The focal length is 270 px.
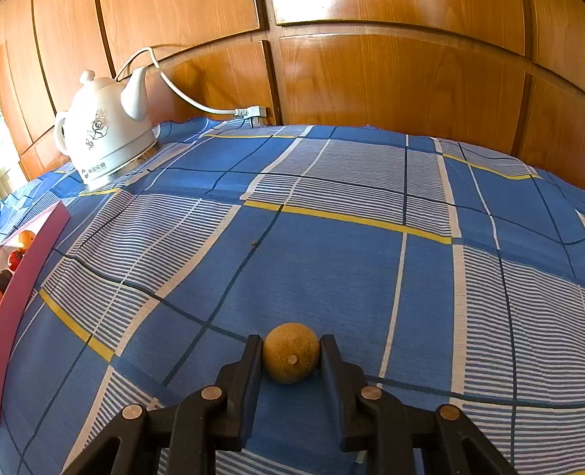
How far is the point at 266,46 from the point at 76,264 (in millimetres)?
385

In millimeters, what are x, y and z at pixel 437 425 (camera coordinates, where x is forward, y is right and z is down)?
(54, 44, 54)

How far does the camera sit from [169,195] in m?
0.25

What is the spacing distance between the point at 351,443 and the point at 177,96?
55.8cm

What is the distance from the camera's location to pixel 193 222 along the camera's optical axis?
0.21 m

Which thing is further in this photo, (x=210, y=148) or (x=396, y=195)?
(x=210, y=148)

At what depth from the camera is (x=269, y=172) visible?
0.840ft

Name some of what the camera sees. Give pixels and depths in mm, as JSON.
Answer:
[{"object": "round tan fruit", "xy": [291, 357], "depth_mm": 100}, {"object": "wooden wall panels", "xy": [382, 80], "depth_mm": 313}]

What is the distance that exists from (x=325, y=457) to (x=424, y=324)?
0.08 meters

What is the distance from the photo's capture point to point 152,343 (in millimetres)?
124

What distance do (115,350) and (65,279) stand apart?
10.8 centimetres

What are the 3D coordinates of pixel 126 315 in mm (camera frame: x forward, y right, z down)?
(138, -106, 46)

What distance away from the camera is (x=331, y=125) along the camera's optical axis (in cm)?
38.8

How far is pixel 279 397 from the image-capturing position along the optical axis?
10.0 cm

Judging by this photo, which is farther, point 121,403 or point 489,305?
point 489,305

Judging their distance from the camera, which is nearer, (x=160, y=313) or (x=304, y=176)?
(x=160, y=313)

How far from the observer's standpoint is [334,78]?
33.6cm

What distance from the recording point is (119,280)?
163 mm
